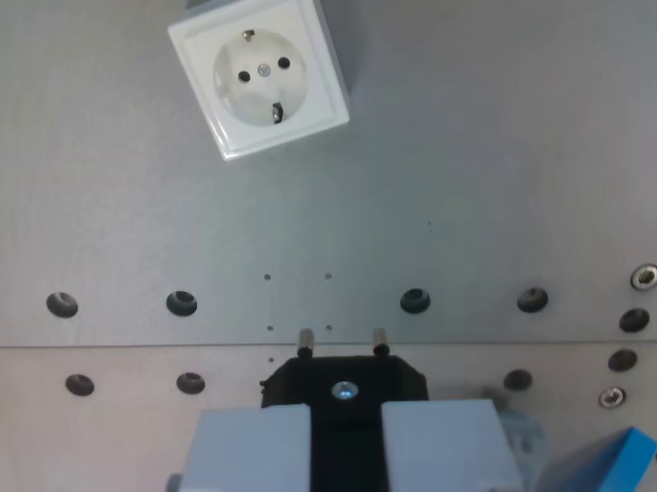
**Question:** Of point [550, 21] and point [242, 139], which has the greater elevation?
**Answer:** point [242, 139]

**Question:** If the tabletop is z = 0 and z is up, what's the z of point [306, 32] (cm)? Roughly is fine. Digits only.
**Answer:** 5

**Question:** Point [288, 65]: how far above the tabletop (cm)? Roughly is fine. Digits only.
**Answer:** 3

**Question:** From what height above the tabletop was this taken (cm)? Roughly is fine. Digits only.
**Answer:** 32

